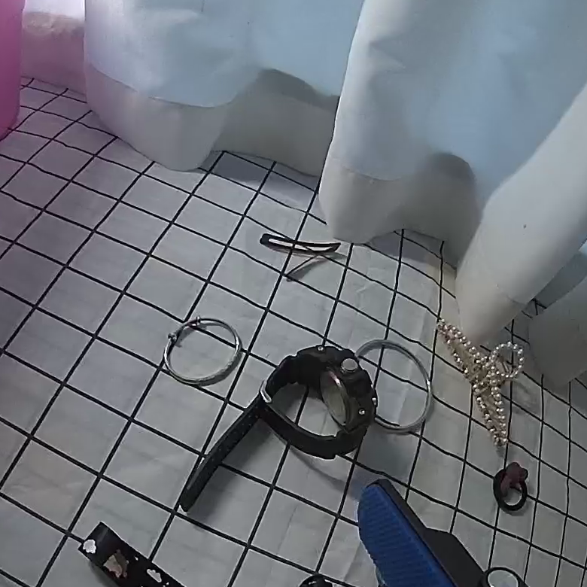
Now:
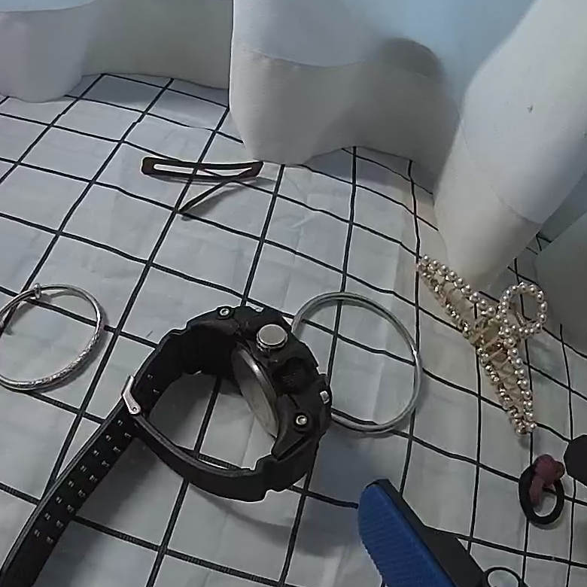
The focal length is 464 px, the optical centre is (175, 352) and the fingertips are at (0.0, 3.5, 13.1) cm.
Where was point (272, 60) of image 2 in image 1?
[356, 174]
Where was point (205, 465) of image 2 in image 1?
[307, 433]
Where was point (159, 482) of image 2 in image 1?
[272, 445]
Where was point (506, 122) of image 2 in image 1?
[507, 233]
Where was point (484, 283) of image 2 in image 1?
[483, 339]
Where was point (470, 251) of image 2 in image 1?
[474, 318]
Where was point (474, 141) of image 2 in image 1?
[486, 241]
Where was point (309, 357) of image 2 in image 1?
[368, 378]
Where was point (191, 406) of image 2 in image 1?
[290, 403]
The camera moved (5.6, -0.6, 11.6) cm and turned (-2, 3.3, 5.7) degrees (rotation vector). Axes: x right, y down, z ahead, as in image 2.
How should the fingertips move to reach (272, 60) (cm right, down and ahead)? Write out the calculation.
Same point in image 1: (356, 174)
Lens distortion: too large to triangulate
Estimated depth ≈ 21.1 cm
Right of the camera ≈ 5.2 cm
Down from the camera ≈ -15.8 cm
From the fingertips = (right, down, depth) - fingertips = (5.2, -15.8, 21.1) - (0.0, 3.5, 13.1) = (5.2, -19.3, 8.0) cm
Between the fingers? no
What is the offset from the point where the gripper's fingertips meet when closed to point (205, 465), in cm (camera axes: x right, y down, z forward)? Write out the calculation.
Same point in image 1: (307, 433)
Lens distortion: too large to triangulate
Estimated depth ≈ 14.6 cm
Right of the camera = (x - centre x) · depth / focal length = (205 - 175) · 14.6 / 464 = 0.9 cm
Down from the camera = (y - centre y) · depth / focal length = (465 - 352) · 14.6 / 464 = 3.6 cm
From the fingertips = (right, down, depth) - fingertips = (0.9, 3.6, 14.6) - (0.0, 3.5, 13.1) = (0.9, 0.1, 1.5) cm
Between the fingers? maybe
